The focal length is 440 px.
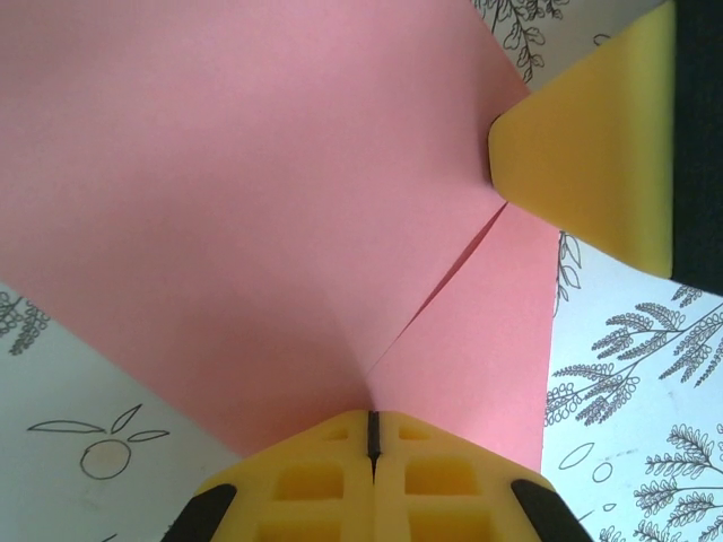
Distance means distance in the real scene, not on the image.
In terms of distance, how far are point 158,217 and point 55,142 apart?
19 millimetres

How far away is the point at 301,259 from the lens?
85 millimetres

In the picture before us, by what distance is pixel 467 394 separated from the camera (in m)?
0.101

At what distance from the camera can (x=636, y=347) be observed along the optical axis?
0.372ft

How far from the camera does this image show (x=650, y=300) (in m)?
0.112

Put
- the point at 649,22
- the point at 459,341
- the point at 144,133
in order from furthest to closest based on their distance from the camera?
the point at 459,341 → the point at 144,133 → the point at 649,22

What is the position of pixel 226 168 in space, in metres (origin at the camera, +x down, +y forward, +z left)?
(-0.018, 0.079, 0.025)

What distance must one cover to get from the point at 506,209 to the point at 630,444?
77 millimetres

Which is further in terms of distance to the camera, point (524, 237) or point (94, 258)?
point (524, 237)

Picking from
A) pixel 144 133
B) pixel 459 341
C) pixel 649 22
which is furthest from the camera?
pixel 459 341

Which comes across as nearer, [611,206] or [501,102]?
[611,206]

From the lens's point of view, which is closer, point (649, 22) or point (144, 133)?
point (649, 22)

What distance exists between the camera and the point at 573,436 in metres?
0.113

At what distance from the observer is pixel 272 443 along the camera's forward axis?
9.0 centimetres

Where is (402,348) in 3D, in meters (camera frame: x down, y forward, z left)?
(0.016, 0.095, -0.008)

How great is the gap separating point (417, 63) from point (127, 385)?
0.268ft

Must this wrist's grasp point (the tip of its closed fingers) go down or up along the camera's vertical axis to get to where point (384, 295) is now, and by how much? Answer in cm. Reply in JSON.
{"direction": "up", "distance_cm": 2.9}

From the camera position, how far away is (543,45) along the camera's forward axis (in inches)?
3.61

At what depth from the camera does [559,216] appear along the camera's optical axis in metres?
0.074

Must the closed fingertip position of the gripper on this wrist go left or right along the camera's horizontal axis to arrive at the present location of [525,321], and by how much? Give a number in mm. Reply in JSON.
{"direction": "right", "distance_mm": 36}

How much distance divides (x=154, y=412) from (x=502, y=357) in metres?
0.075

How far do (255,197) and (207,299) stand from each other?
2.1 cm

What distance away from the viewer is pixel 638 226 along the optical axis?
0.061 metres

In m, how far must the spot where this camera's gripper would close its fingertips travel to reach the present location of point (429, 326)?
0.026

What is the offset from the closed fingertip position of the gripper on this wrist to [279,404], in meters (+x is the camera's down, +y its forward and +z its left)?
(-0.007, -0.005, 0.019)

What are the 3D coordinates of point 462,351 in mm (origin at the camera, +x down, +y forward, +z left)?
(18, 99, -22)

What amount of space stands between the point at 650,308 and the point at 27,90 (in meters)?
0.139
